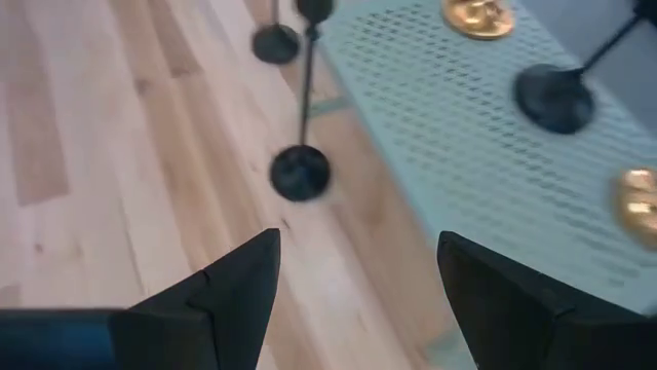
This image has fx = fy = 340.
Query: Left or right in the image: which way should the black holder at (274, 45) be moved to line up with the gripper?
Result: right
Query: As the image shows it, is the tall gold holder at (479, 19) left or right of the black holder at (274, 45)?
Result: right
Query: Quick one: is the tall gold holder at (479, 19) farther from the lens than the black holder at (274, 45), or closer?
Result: closer
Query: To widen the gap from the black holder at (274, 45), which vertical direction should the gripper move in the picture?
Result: down
